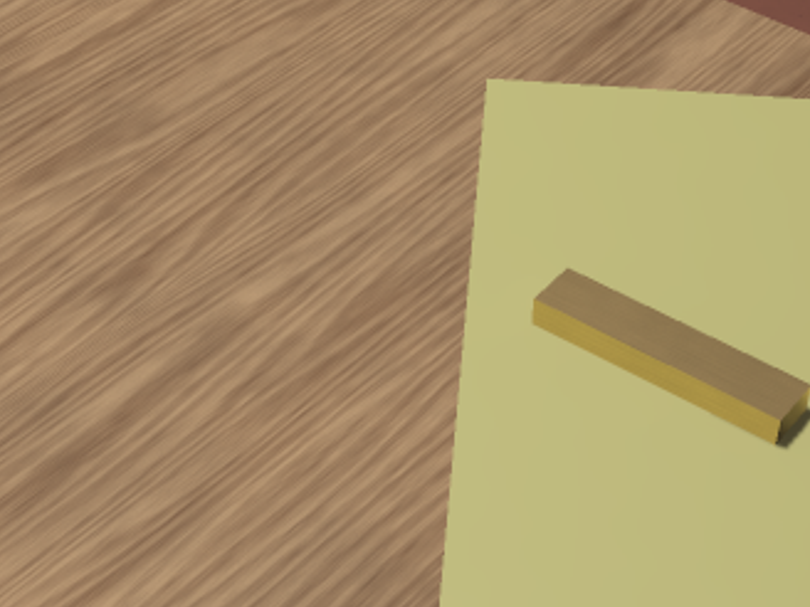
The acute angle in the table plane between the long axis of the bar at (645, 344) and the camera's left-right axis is 37 deg.
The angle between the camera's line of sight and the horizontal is 41 deg.
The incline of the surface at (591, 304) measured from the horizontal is 0 deg.
